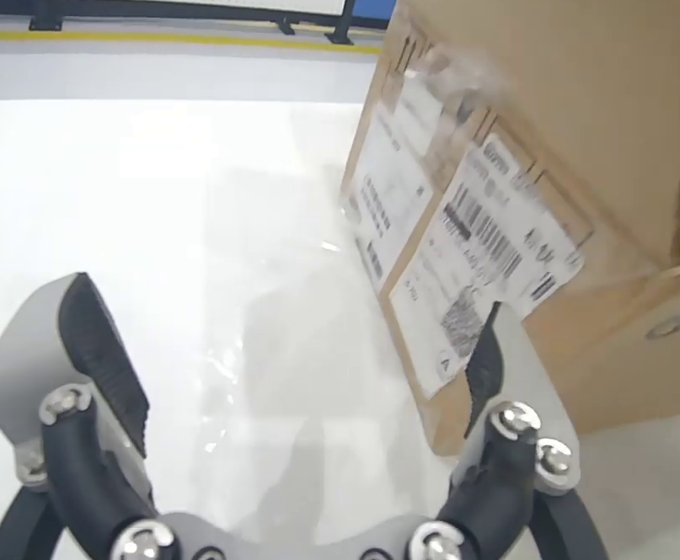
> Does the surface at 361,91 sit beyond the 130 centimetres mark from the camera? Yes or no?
yes
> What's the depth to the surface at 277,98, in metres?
1.706 metres
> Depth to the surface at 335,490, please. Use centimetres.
20.8 centimetres
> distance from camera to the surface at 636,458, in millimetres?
266 millimetres
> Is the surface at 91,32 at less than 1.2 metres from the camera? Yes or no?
no
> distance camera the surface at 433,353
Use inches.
9.2 inches
